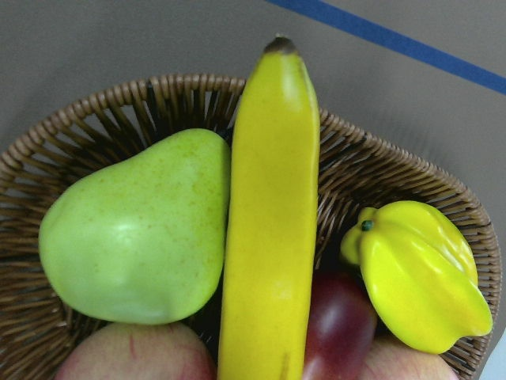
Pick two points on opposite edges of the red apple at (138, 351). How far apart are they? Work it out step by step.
Actual size ≈ 6.1 cm
Opposite edges: (73, 351), (206, 351)
Size in the image = 206 − 73 = 133 px
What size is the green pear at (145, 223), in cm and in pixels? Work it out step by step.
Actual size ≈ 6.8 cm
Opposite edges: (46, 215), (225, 231)
Size in the image = √((225 − 46)² + (231 − 215)²) = 180 px
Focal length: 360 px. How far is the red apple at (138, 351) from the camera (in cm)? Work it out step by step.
Distance = focal length × actual size ÷ size in the image = 360 × 6.1 ÷ 133 = 16.5 cm
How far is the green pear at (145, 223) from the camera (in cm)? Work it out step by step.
Distance = focal length × actual size ÷ size in the image = 360 × 6.8 ÷ 180 = 13.6 cm
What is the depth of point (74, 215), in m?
0.130
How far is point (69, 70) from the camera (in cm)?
17.3
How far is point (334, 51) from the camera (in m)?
0.208
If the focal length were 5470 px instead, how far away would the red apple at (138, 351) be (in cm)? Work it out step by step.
Distance = focal length × actual size ÷ size in the image = 5470 × 6.1 ÷ 133 = 250.9 cm
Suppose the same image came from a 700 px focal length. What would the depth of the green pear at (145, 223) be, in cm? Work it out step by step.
Distance = focal length × actual size ÷ size in the image = 700 × 6.8 ÷ 180 = 26.4 cm
